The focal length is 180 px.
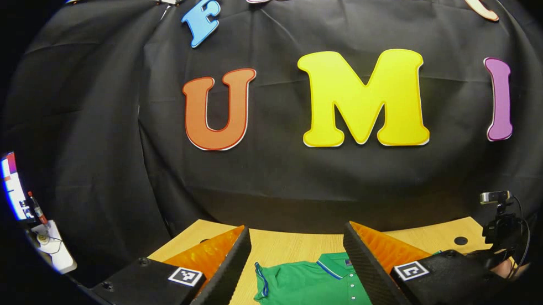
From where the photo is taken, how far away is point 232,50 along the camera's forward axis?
447 millimetres

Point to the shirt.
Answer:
(309,300)

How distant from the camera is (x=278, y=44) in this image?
400 mm

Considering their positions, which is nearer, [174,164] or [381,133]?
[381,133]

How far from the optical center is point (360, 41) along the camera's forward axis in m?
0.313

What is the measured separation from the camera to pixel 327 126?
1.257ft

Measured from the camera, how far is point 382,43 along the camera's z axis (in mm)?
292

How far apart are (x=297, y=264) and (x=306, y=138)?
348mm

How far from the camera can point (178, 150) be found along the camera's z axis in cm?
56.2

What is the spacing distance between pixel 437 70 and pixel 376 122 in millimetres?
252

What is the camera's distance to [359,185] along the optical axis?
376mm

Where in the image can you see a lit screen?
(11, 188)

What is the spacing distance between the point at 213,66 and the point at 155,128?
0.351 m

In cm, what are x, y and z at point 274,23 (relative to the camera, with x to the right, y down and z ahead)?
(-1.0, -42.7, 38.9)

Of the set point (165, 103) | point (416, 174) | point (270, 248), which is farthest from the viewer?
point (165, 103)

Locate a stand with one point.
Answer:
(497,215)

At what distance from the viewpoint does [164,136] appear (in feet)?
1.890

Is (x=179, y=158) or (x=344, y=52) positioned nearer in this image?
(x=344, y=52)

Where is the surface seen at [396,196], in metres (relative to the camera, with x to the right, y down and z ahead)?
(0.305, 0.128, 0.346)

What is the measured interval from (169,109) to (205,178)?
0.313 metres
